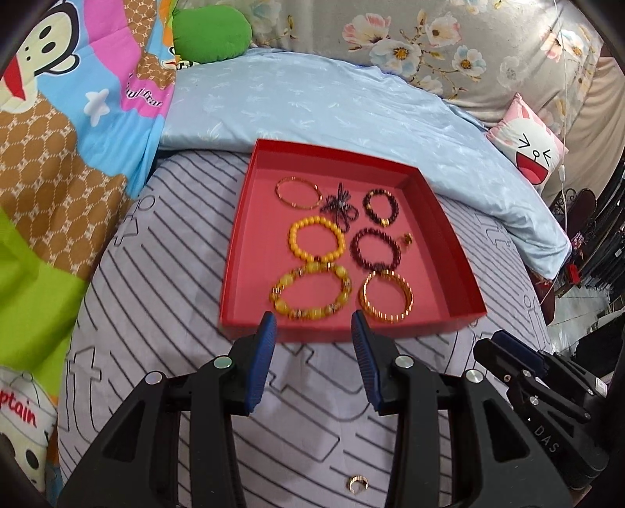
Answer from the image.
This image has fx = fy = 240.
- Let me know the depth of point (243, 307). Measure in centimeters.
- The depth is 20.1 centimeters.
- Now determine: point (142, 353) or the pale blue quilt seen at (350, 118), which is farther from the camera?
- The pale blue quilt seen at (350, 118), by depth.
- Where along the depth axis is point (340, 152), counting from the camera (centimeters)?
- 30.8 centimeters from the camera.
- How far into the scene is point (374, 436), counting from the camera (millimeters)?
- Estimated at 156 millimeters.
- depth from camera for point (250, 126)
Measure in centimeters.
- Close to 31.5 centimeters.
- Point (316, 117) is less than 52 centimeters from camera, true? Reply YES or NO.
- YES
